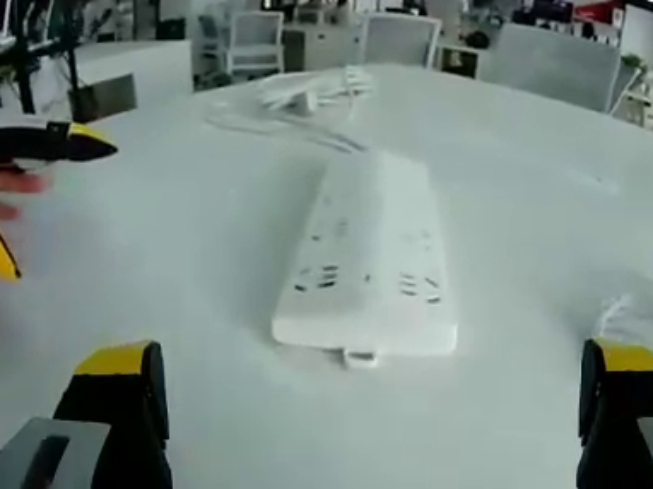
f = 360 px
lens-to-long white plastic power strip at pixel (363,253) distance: 8 inches
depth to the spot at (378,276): 7 inches
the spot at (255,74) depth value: 108 inches
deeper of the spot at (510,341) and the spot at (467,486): the spot at (510,341)
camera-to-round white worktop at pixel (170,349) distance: 7 inches
